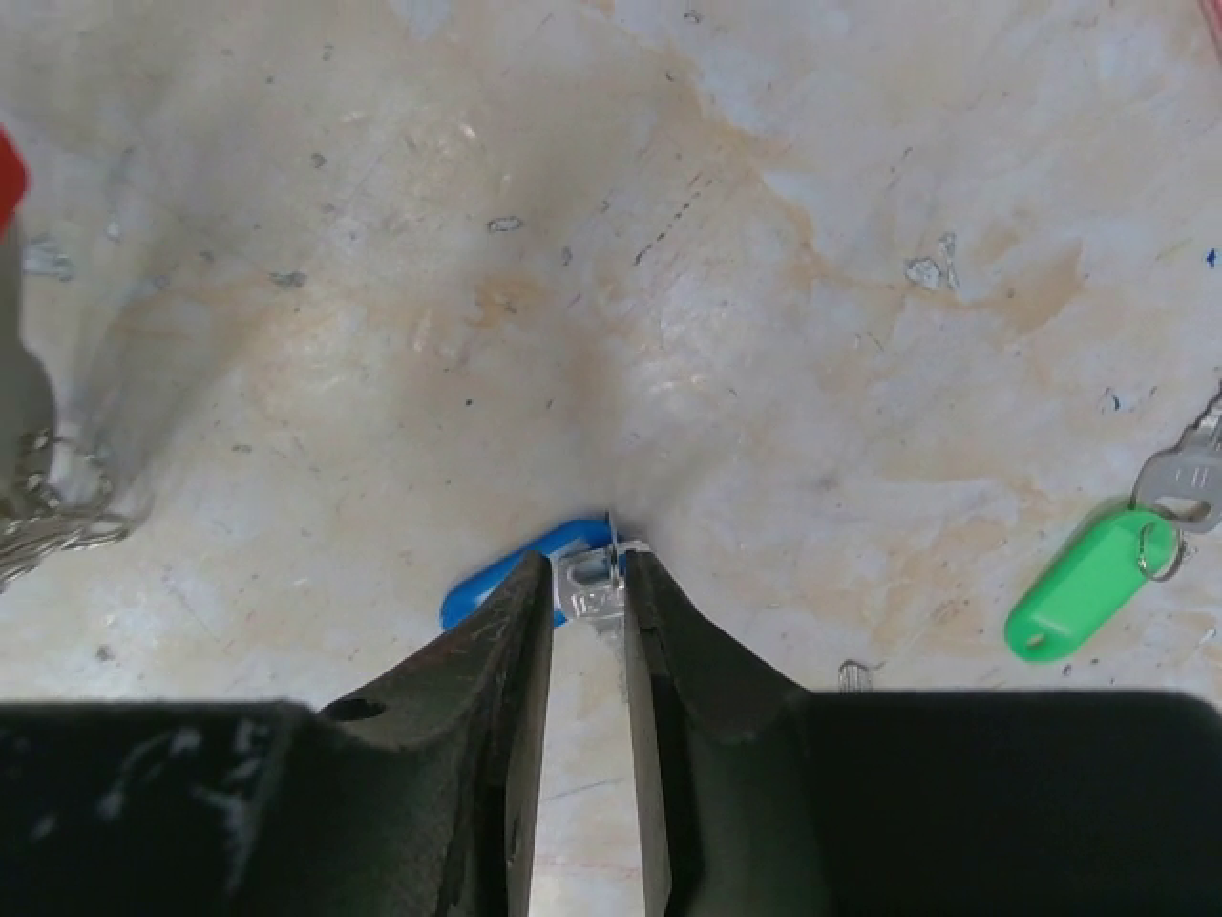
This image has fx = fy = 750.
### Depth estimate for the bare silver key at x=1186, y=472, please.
18 cm.

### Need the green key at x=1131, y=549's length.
5 cm.

